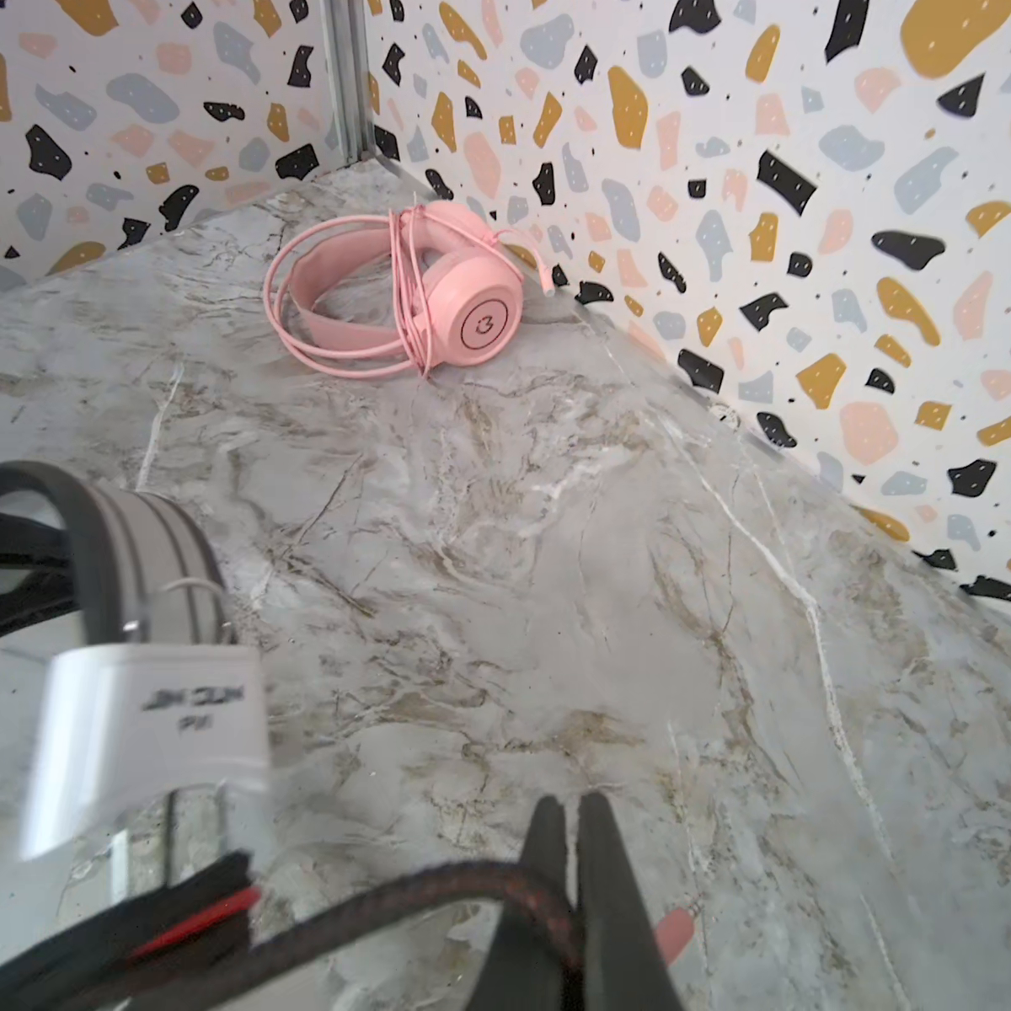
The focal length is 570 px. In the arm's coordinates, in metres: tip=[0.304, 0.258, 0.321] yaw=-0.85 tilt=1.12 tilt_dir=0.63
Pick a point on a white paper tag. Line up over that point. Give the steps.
White paper tag: pixel (162, 727)
Spot straight below the gripper: (468, 918)
Error right in the image ≈ -0.079 m
Error up in the image ≈ 0.019 m
Image right, in the arm's axes = (cos(yaw), sin(yaw)) = (cos(-0.85), sin(-0.85)) = (0.660, -0.751)
Image up, in the arm's axes = (-sin(yaw), cos(yaw)) = (0.751, 0.660)
Move = error right × image right + error up × image up = -0.079 × (0.660, -0.751) + 0.019 × (0.751, 0.660) = (-0.038, 0.072) m
New position = tip + move = (0.304, 0.258) + (-0.038, 0.072) = (0.266, 0.330) m
Length of the move = √((-0.038)² + 0.072²) = 0.081 m
Lined up to begin with (within 0.02 m)? 0.081 ≥ 0.02, so no
